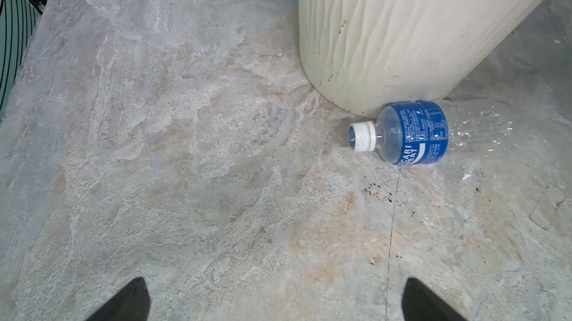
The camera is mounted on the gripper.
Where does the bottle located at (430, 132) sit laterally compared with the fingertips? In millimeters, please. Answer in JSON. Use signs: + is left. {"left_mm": -157}
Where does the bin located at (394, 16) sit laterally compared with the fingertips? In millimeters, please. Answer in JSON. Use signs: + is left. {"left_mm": -96}
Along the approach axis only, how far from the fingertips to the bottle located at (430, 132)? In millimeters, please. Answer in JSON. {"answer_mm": 174}
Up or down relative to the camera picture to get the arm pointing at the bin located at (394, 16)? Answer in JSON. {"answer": "up"}
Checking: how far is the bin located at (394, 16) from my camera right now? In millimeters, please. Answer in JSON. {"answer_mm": 208}
